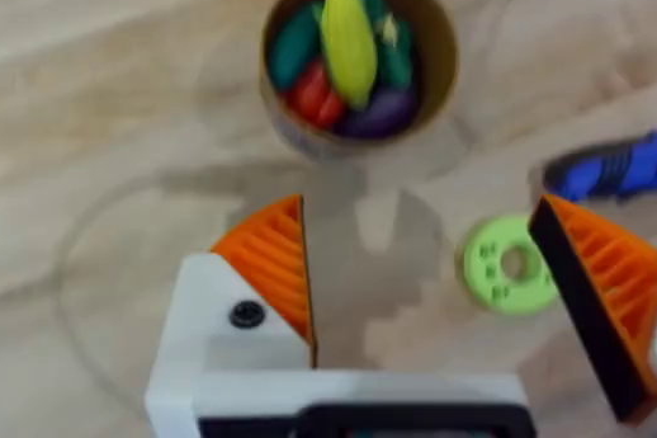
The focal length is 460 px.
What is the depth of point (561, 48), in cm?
46.4
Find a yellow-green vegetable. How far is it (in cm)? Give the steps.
Pixel: (350, 46)
Edges: (325, 49), (372, 39)
Span in the image = √((372 − 325)² + (49 − 39)²) = 48 px
Physical span ≈ 3.4 cm
Depth = focal length × physical span ÷ span in the image = 460 × 3.4 ÷ 48 = 32.6 cm
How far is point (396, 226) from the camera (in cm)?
41.8
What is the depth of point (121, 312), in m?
0.39
